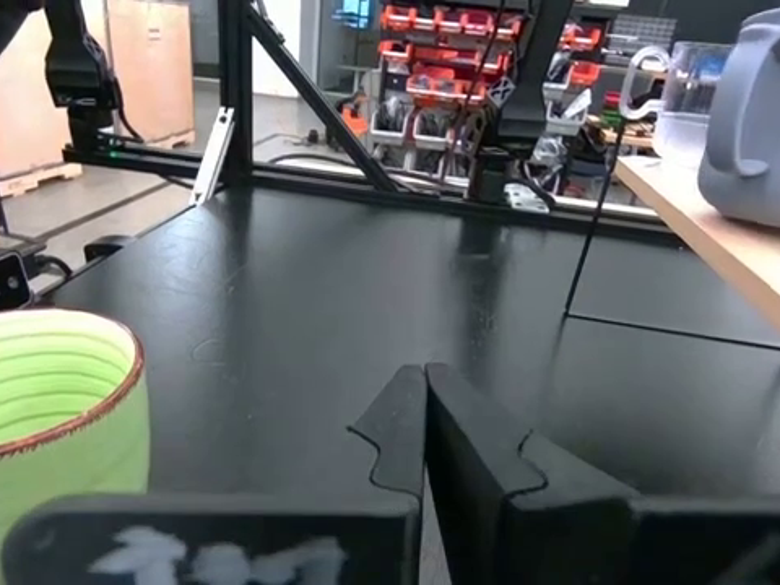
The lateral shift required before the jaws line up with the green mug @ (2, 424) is 6.3 inches to the left.
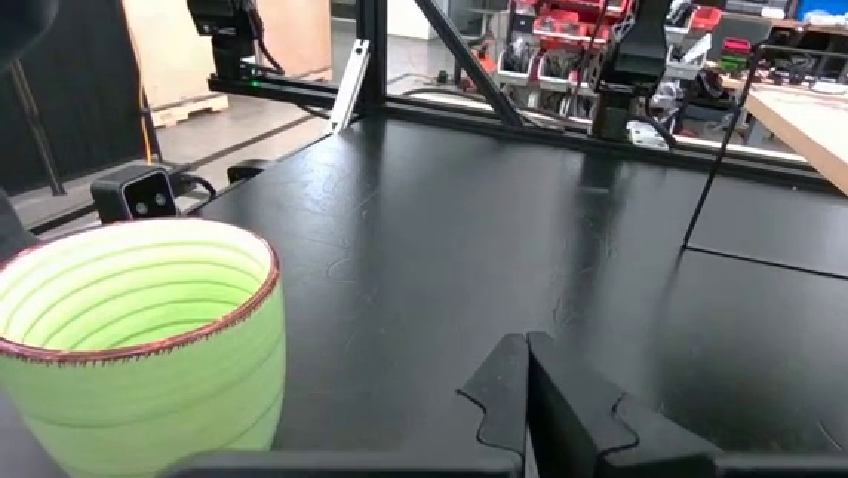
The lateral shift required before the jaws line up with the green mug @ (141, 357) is 4.1 inches to the left.
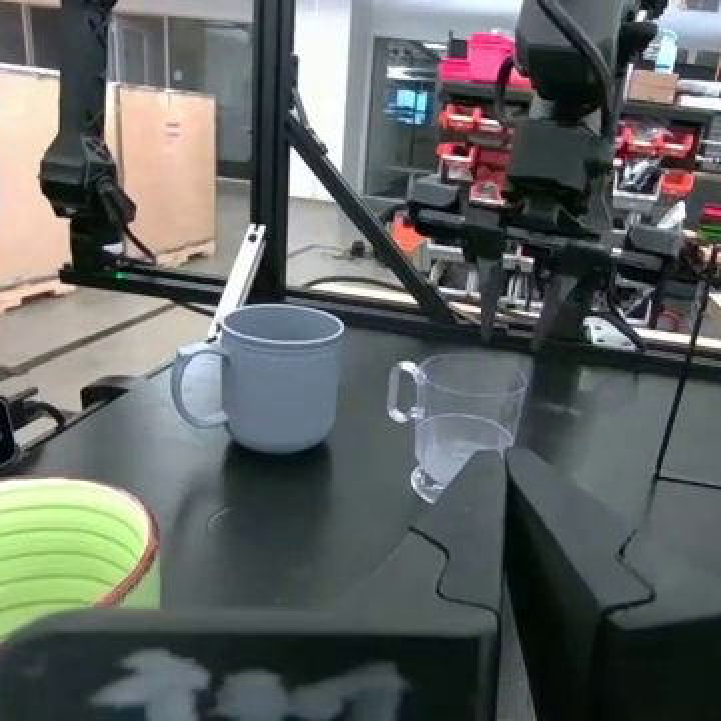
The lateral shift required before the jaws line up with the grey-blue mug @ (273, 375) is 4.8 inches to the left.
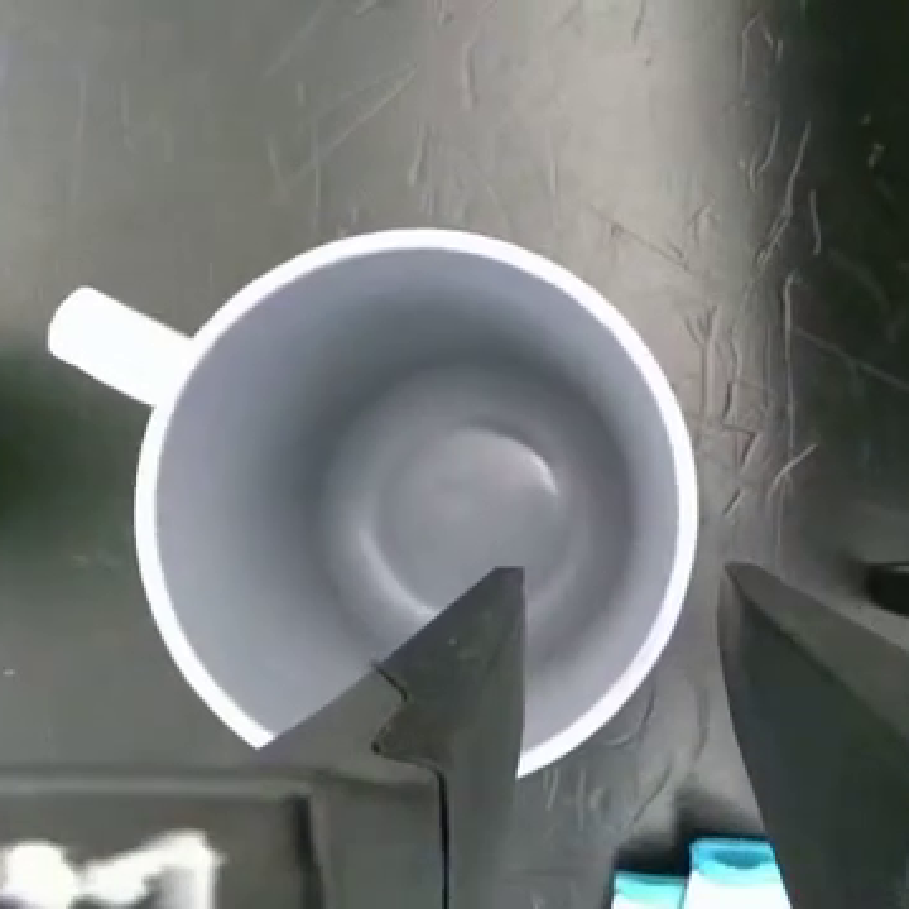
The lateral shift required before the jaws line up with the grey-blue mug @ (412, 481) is 1.8 inches to the left.
